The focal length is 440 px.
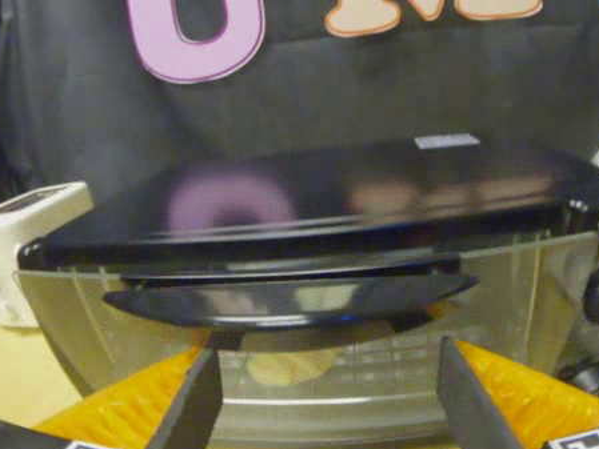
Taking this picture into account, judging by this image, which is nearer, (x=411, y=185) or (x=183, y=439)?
(x=183, y=439)

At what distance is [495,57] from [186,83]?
0.51 m

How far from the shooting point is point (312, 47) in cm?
62.1

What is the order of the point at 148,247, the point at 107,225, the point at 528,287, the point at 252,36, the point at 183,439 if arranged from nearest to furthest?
the point at 183,439 < the point at 528,287 < the point at 148,247 < the point at 107,225 < the point at 252,36

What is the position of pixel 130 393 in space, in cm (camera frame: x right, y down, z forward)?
(-5.0, 5.8, 11.3)

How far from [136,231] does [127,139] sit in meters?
0.62

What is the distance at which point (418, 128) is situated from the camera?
64.1 cm

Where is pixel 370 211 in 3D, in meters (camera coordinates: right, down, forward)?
(0.031, -0.007, 0.193)

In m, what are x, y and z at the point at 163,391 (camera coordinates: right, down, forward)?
(-0.040, 0.057, 0.117)

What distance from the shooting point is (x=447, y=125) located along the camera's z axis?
630 millimetres

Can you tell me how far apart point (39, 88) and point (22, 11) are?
21.3cm

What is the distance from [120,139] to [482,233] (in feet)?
2.43

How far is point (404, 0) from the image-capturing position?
55.9cm

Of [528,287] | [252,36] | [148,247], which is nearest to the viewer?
[528,287]

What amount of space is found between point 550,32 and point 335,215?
0.60 metres

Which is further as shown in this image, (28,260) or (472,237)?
(28,260)

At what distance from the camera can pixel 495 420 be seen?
0.09 m

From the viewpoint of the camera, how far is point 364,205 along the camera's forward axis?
0.20 m

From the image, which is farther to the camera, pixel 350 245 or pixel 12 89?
pixel 12 89

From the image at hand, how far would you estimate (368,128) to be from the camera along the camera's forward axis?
65.6cm

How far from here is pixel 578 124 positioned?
1.928ft

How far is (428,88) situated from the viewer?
61.1 cm

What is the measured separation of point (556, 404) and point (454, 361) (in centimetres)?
4.1
